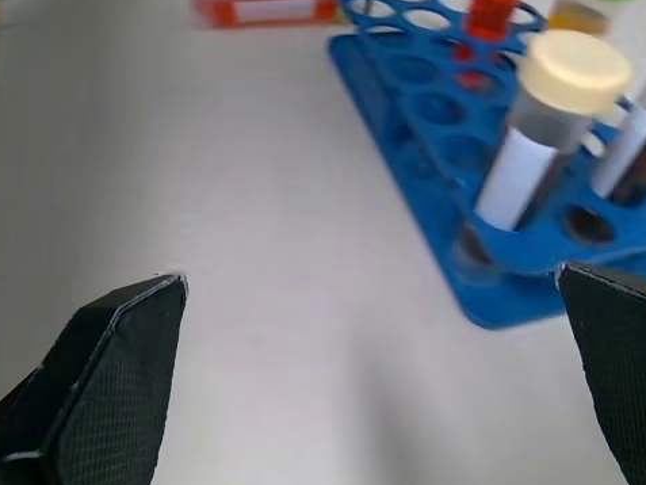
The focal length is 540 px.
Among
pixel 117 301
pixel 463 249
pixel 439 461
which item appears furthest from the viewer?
pixel 463 249

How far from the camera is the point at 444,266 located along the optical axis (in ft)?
0.85

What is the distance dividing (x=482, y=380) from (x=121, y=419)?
18.8 centimetres

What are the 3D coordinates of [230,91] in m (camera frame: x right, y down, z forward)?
(-0.058, -0.095, 0.339)

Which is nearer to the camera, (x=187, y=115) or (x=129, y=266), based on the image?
(x=129, y=266)

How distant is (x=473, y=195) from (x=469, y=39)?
133 millimetres

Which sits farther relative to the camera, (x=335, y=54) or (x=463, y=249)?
(x=335, y=54)

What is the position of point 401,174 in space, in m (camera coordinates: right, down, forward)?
(0.044, -0.038, 0.298)

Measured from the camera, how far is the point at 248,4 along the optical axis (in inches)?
14.53

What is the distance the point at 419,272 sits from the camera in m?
0.26

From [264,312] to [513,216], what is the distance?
0.11 m

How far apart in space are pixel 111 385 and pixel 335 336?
170 millimetres

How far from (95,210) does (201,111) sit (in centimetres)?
9.3

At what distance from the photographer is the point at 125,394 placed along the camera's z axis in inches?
2.83

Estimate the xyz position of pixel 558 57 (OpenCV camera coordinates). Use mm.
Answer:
(78, -61, 175)

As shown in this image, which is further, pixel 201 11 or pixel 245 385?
pixel 201 11

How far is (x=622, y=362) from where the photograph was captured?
0.261 feet

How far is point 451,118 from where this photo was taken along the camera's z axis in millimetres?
281

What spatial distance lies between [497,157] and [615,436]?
0.15 meters

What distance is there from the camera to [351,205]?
286mm

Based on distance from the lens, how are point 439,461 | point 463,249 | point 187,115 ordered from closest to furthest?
point 439,461, point 463,249, point 187,115

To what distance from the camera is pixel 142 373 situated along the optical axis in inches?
3.07

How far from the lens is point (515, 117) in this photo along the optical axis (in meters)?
0.19
